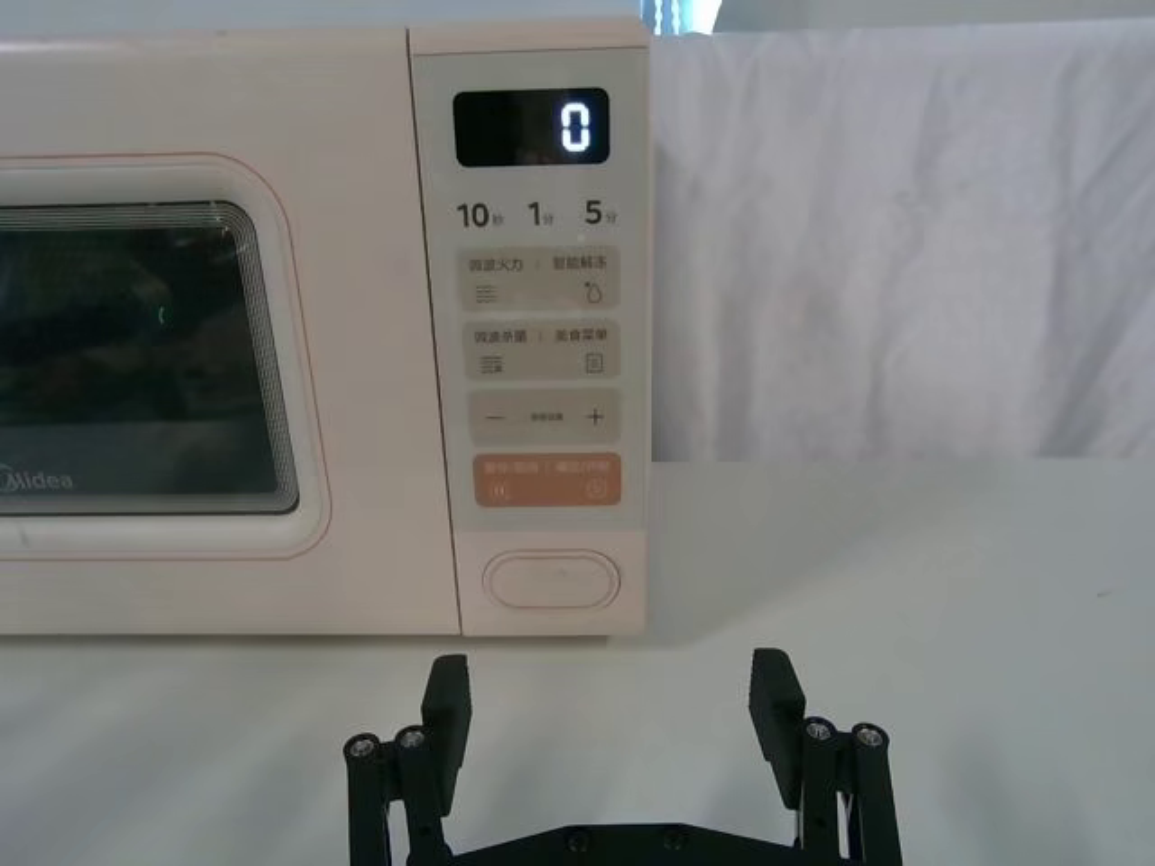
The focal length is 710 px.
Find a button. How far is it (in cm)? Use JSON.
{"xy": [554, 581], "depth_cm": 29.8}
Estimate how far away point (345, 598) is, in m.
0.30
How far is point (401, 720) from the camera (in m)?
0.28
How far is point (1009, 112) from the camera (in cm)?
51.2
